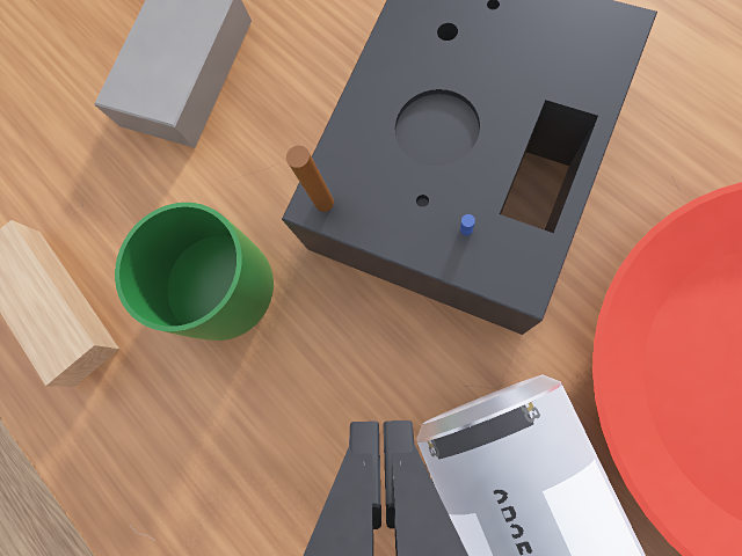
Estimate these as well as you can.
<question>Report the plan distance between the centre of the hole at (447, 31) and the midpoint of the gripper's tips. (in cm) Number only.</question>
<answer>14.8</answer>
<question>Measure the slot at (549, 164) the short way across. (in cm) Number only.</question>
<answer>1.9</answer>
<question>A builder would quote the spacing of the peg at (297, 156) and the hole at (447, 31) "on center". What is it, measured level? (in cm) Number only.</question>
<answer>8.3</answer>
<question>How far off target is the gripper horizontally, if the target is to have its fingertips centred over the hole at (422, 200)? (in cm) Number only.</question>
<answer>7.8</answer>
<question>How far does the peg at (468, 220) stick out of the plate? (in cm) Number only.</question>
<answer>0.9</answer>
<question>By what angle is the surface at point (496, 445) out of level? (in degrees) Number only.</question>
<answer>7</answer>
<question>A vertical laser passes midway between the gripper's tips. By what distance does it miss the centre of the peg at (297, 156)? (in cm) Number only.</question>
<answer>8.2</answer>
